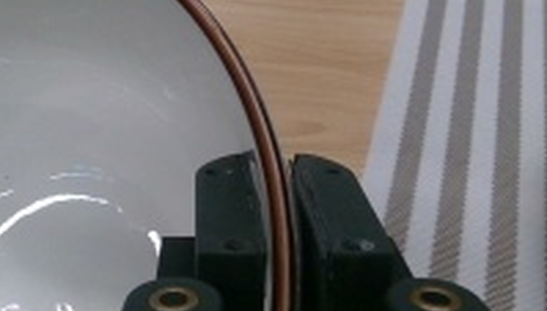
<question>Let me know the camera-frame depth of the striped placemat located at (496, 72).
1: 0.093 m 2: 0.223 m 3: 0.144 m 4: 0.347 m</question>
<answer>4: 0.347 m</answer>
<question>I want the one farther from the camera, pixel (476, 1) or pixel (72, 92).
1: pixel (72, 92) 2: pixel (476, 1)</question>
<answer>2: pixel (476, 1)</answer>
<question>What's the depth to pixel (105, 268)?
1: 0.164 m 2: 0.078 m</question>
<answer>1: 0.164 m</answer>
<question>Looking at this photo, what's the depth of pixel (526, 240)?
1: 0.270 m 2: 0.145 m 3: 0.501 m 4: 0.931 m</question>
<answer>1: 0.270 m</answer>
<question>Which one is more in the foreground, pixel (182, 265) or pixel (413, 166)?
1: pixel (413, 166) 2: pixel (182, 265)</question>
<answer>2: pixel (182, 265)</answer>
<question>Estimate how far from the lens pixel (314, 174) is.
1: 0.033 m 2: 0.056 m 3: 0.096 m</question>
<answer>3: 0.096 m</answer>
